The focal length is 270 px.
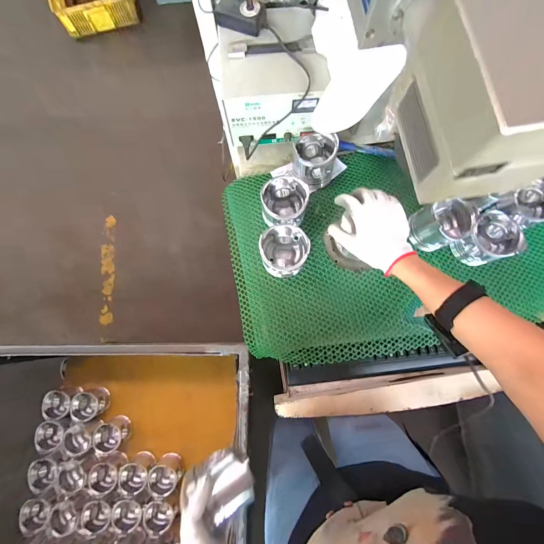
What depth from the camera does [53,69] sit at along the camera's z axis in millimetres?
1512

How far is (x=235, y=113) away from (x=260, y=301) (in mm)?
378

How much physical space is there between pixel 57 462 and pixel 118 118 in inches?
69.71

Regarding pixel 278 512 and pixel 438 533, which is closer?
pixel 438 533

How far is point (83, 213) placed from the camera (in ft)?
5.263

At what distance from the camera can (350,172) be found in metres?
0.624

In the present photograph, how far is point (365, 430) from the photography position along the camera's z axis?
0.583 m

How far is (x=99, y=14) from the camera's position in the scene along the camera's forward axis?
1473mm

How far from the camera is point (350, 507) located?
0.311 m

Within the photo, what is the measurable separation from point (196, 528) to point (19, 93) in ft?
6.766

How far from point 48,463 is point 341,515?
1.017 meters

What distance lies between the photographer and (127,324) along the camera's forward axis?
1.344m

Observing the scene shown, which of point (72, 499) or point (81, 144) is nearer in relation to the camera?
point (72, 499)

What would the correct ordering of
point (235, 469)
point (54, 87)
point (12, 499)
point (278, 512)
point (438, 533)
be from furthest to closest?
point (54, 87) → point (12, 499) → point (278, 512) → point (235, 469) → point (438, 533)

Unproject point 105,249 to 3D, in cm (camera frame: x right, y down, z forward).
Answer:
(-80.6, -10.9, 133.4)

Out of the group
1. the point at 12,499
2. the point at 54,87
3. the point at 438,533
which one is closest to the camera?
the point at 438,533

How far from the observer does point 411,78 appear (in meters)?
0.227

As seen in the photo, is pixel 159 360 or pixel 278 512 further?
pixel 159 360

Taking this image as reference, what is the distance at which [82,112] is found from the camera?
1.633m

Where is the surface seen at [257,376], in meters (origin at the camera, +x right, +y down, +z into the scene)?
(-0.051, 0.372, 0.980)

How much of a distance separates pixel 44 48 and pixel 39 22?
11.3 cm

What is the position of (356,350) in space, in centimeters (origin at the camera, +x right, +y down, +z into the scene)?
(16.8, 15.4, 54.3)

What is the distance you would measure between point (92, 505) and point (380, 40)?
1.264 metres
